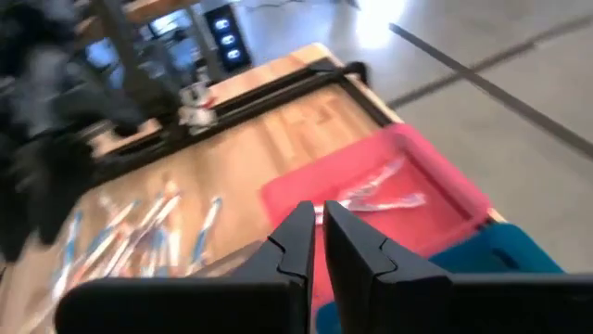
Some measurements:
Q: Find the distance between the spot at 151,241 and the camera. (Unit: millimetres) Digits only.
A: 493
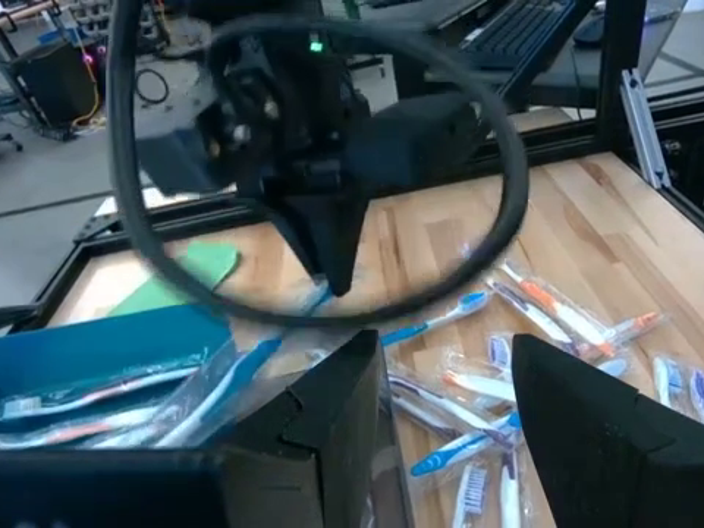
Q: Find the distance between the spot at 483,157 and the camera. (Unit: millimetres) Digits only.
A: 630
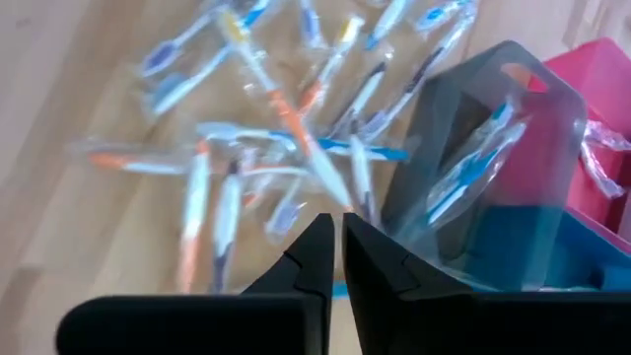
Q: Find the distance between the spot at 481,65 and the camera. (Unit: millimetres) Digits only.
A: 278
